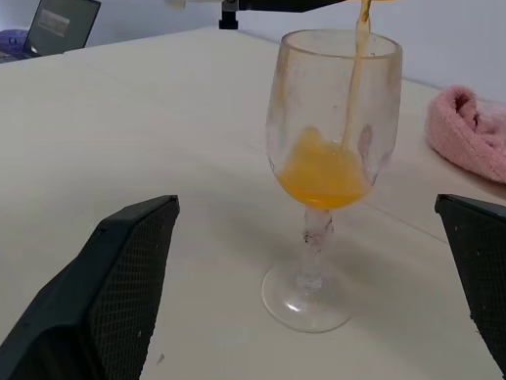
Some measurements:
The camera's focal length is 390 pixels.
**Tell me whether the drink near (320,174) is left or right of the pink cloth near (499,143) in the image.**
Left.

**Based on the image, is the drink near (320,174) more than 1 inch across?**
Yep.

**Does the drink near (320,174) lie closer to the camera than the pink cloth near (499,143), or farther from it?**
Closer.

